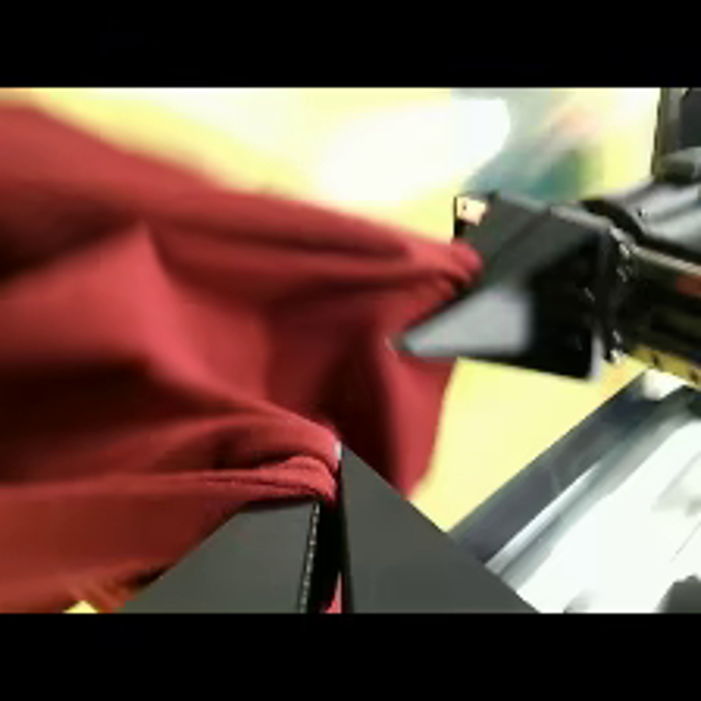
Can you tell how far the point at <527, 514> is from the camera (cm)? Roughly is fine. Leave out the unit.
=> 62
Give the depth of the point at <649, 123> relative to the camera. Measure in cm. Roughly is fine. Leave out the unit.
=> 77
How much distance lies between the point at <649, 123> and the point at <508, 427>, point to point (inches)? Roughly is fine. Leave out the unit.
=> 15
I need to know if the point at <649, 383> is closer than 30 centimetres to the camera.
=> no
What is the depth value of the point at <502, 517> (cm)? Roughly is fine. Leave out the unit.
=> 60
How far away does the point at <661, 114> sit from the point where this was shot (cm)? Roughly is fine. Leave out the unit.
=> 76
